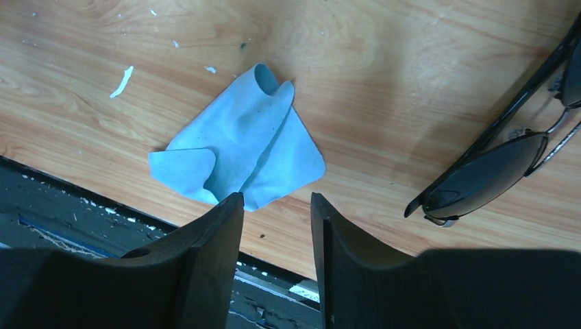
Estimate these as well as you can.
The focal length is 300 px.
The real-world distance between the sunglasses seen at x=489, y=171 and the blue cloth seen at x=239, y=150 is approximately 13.6 cm.
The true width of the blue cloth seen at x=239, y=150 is 8.5 cm.
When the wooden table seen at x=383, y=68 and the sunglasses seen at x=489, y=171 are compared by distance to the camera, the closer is the sunglasses.
